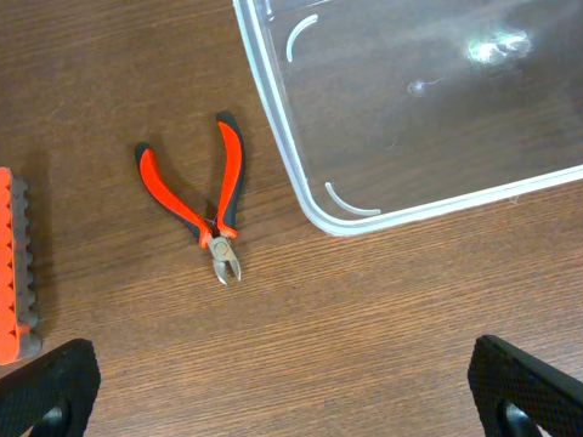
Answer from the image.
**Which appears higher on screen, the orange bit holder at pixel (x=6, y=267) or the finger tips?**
The orange bit holder at pixel (x=6, y=267).

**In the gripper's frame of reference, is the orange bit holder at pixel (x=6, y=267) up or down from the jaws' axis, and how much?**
Down by 5.8 cm.

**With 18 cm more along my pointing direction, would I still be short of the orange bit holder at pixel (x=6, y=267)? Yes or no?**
No.

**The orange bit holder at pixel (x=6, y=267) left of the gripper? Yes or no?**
Yes.

